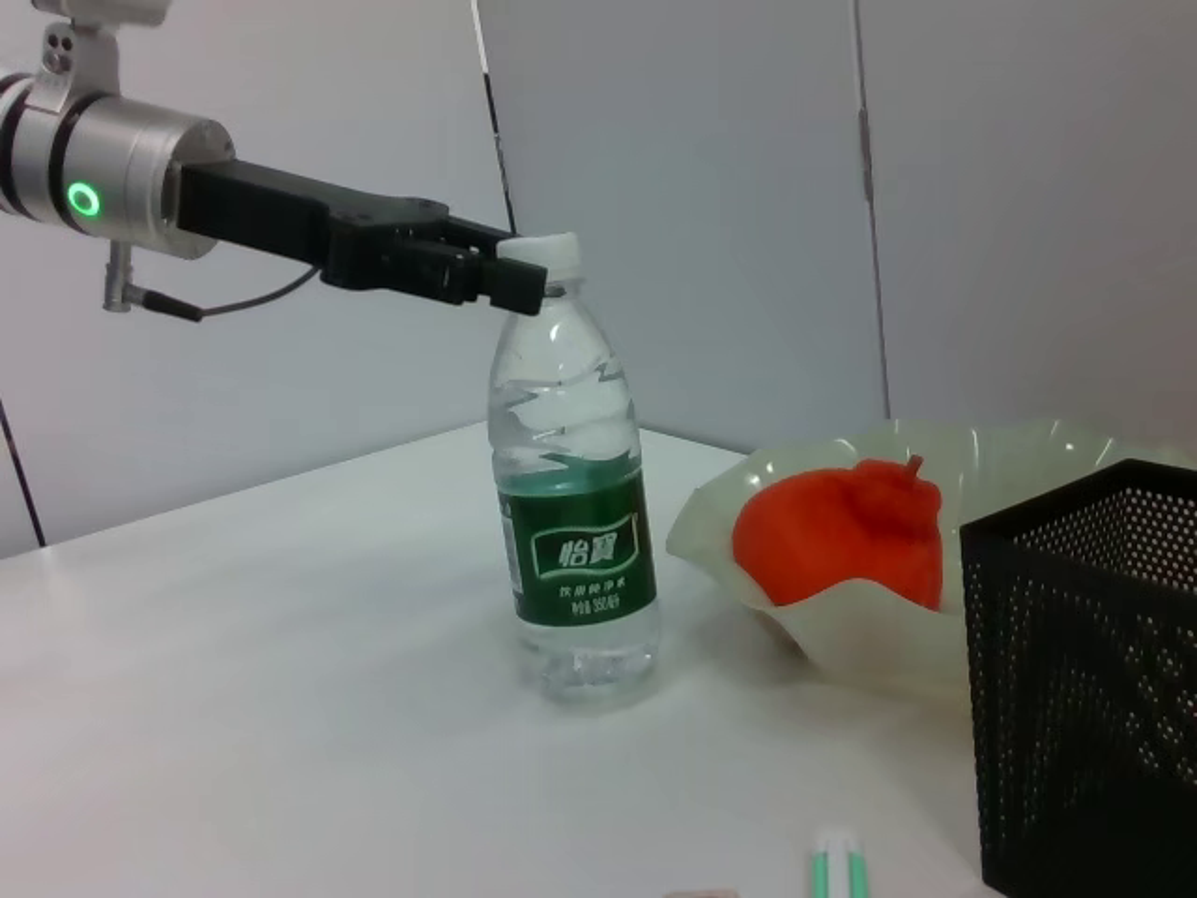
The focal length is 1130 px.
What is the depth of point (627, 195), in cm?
79.7
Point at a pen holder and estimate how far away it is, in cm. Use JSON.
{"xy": [1095, 676], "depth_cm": 27.3}
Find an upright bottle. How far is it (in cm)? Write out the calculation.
Position in the image: (576, 507)
Edges: (541, 236), (593, 693)
Span in the image = √((593 - 541)² + (693 - 236)²) = 460 px
Real span ≈ 18.1 cm
Distance = focal length × real span / span in the image = 1130 × 18.1 / 460 = 44.5 cm
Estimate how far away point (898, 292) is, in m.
0.610
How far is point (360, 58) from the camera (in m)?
0.857
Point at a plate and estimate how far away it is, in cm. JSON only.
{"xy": [842, 607], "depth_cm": 40.2}
